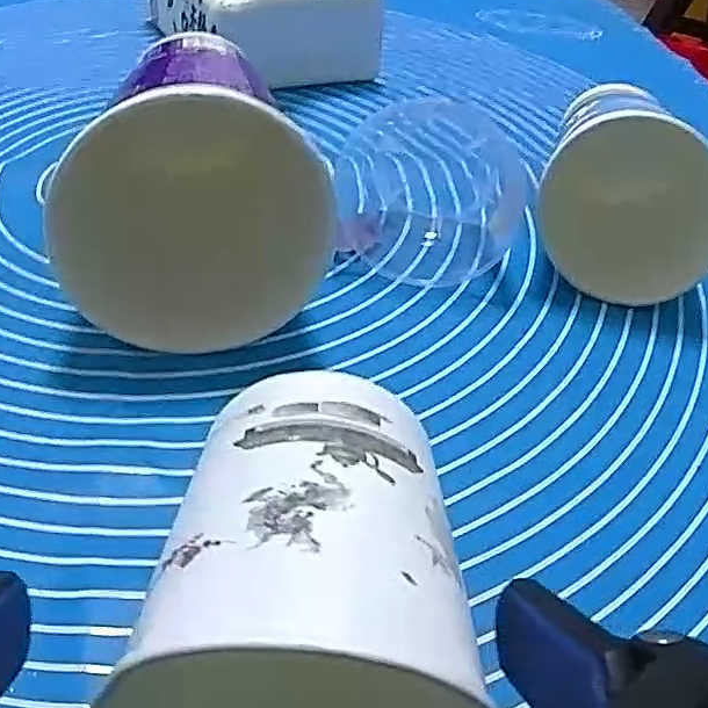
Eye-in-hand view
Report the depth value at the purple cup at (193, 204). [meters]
Around 0.228 meters.

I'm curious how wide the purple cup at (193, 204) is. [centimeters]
Something like 7.9 centimeters.

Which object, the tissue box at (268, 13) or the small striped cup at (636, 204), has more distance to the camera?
the tissue box

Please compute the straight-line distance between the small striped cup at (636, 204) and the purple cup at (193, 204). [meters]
Just about 0.147 meters.

